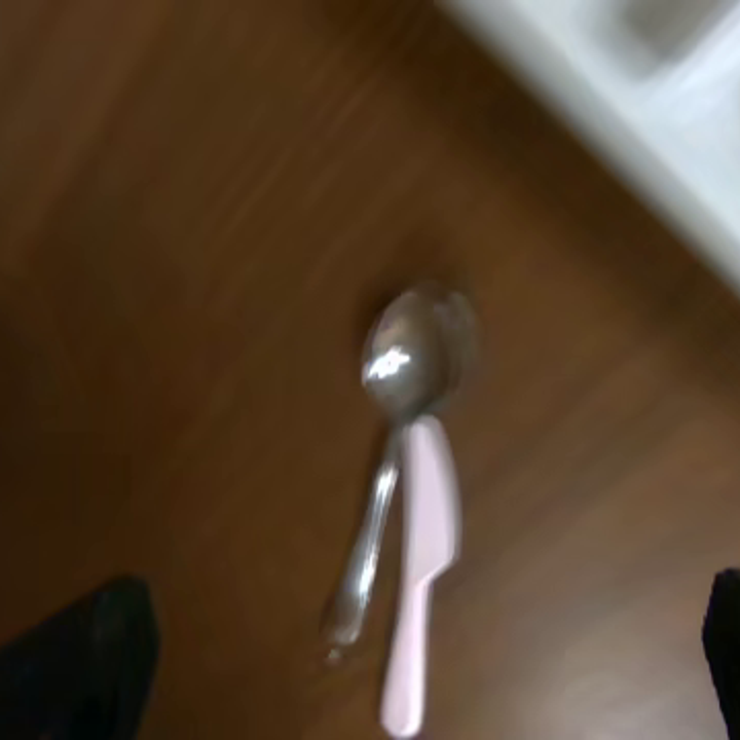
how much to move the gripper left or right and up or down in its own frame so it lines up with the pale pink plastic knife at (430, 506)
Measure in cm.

0.2 cm left and 11.9 cm down

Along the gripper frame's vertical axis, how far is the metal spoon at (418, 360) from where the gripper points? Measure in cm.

5.1 cm down

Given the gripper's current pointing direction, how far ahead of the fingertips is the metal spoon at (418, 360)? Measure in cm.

Roughly 19.2 cm

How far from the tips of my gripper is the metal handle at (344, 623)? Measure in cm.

Roughly 26.7 cm

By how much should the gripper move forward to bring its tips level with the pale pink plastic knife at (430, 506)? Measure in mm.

Roughly 178 mm

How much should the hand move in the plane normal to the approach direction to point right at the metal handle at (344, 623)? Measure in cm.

4.6 cm left and 19.4 cm down

